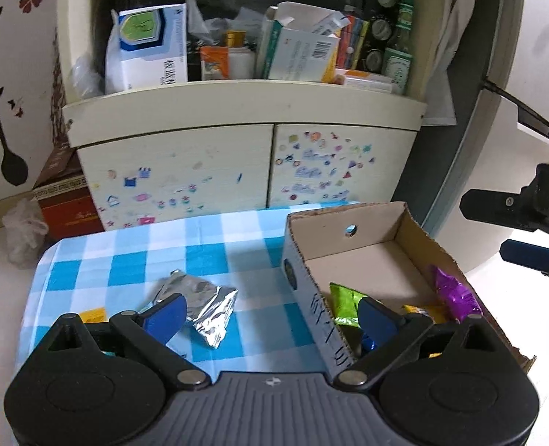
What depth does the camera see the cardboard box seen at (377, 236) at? around 37.8 cm
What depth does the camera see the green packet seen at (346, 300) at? around 27.1 cm
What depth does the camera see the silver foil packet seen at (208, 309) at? around 26.6 cm
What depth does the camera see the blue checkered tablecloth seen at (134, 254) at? around 34.4 cm
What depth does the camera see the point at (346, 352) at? around 20.5 cm
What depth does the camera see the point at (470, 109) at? around 36.5 cm
